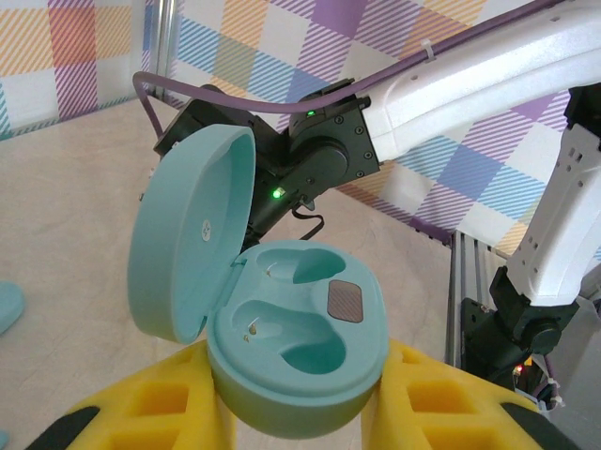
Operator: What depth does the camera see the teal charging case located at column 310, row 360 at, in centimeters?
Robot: about 8.1 cm
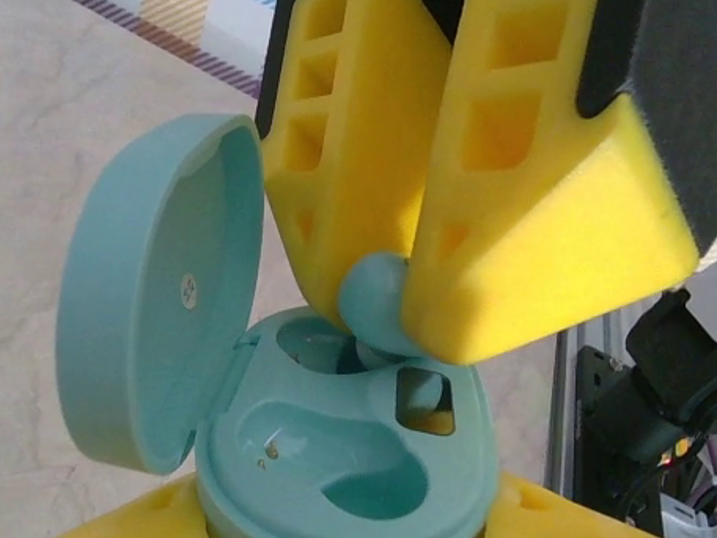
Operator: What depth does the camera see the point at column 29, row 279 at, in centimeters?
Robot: about 41.1 cm
